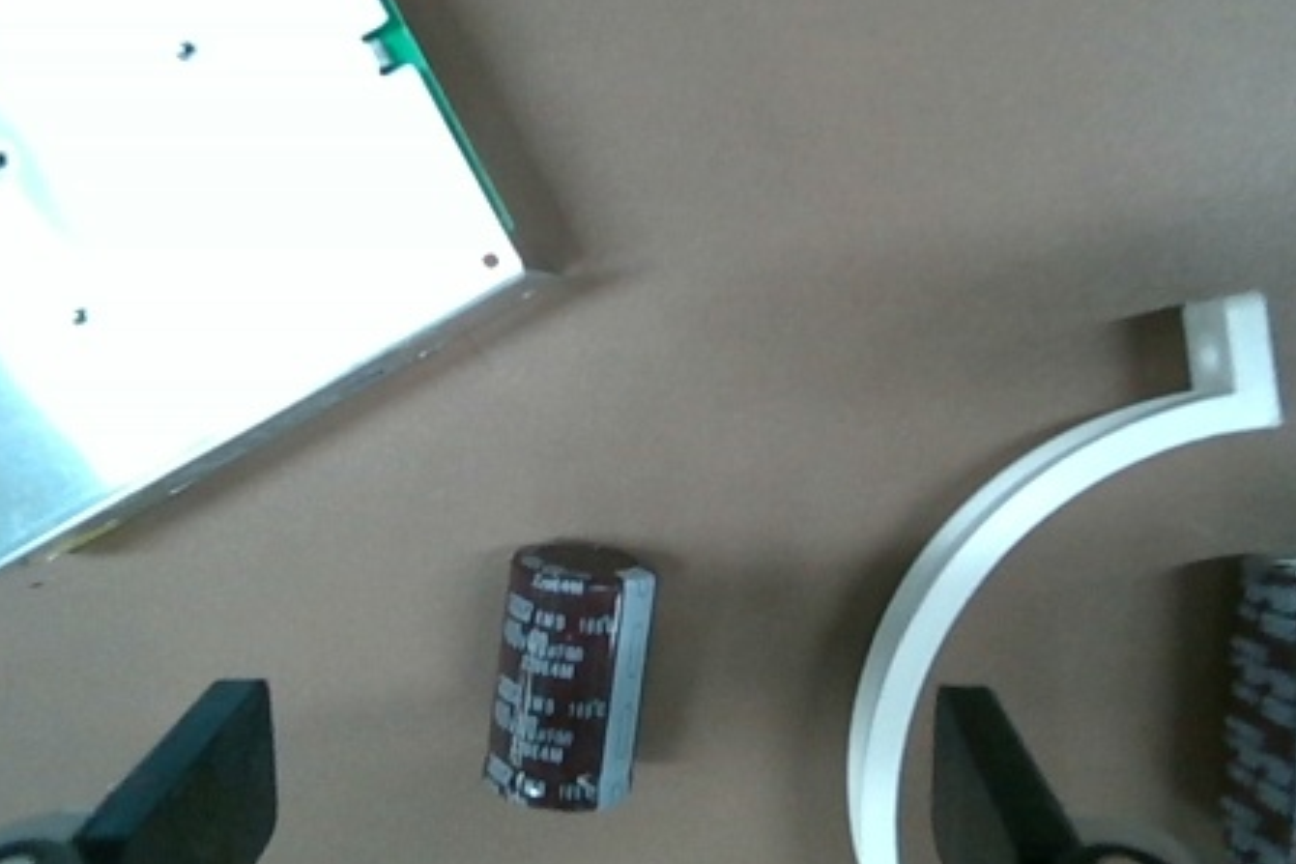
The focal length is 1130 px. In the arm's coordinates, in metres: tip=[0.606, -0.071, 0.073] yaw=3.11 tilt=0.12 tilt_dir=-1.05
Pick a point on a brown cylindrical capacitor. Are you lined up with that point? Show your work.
Brown cylindrical capacitor: at (578, 610)
Spot straight below the gripper: (639, 642)
Offset right in the picture ≈ -0.011 m
Offset up in the picture ≈ 0.008 m
Picture right, in the arm's axes = (cos(yaw), sin(yaw)) = (cos(3.11), sin(3.11)) = (-1.000, 0.032)
Picture up, in the arm's axes = (-sin(yaw), cos(yaw)) = (-0.032, -1.000)
Move = offset right × picture right + offset up × picture up = -0.011 × (-1.000, 0.032) + 0.008 × (-0.032, -1.000) = (0.011, -0.008) m
Goal = tip + move = (0.606, -0.071) + (0.011, -0.008) = (0.617, -0.079) m
Distance to move = √(0.011² + (-0.008)²) = 0.014 m
Lined up (within 0.02 m)? 0.014 < 0.02, so yes
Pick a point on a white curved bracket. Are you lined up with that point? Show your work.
White curved bracket: at (1233, 395)
Spot straight below the gripper: (639, 642)
Offset right in the picture ≈ 0.112 m
Offset up in the picture ≈ 0.047 m
Picture right, in the arm's axes = (cos(yaw), sin(yaw)) = (cos(3.11), sin(3.11)) = (-1.000, 0.032)
Picture up, in the arm's axes = (-sin(yaw), cos(yaw)) = (-0.032, -1.000)
Move = offset right × picture right + offset up × picture up = 0.112 × (-1.000, 0.032) + 0.047 × (-0.032, -1.000) = (-0.114, -0.043) m
Goal = tip + move = (0.606, -0.071) + (-0.114, -0.043) = (0.492, -0.114) m
Distance to move = √((-0.114)² + (-0.043)²) = 0.122 m
Lined up (within 0.02 m)? 0.122 ≥ 0.02, so no
